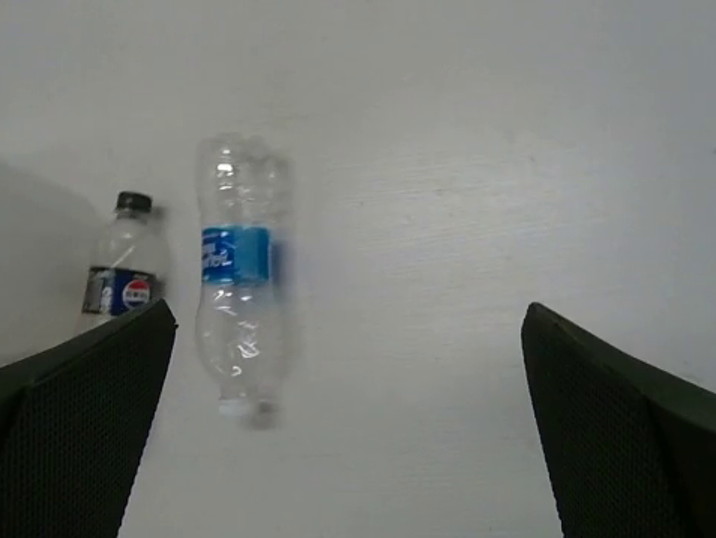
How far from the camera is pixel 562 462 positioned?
0.119m

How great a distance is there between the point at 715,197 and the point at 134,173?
19.58 inches

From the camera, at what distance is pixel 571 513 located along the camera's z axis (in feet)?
0.377

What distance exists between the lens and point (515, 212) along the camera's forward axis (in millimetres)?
448

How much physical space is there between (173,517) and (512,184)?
39.8 cm

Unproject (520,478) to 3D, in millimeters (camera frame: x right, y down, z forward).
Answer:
(117, 151, 426)

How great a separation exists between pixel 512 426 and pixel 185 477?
281 millimetres

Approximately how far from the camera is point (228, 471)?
0.500m

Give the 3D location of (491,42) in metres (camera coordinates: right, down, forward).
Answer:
(0.109, -0.184, 0.469)

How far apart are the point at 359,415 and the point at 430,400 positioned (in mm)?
58

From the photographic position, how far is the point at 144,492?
20.60 inches

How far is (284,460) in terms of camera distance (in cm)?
48.5

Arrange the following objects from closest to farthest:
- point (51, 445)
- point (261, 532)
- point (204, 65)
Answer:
point (51, 445) < point (261, 532) < point (204, 65)

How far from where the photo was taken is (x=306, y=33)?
1.723 feet

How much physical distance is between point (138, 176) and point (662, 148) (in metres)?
0.457

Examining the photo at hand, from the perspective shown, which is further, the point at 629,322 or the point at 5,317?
the point at 5,317

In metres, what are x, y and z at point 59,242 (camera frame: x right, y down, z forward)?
(-0.259, -0.023, 0.512)

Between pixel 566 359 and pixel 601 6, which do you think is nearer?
pixel 566 359

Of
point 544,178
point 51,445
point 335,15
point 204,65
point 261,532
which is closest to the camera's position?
point 51,445

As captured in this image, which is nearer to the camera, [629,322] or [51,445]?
[51,445]

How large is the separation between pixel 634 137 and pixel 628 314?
0.131m

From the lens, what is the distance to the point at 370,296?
1.566ft

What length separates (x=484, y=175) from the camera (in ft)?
1.505
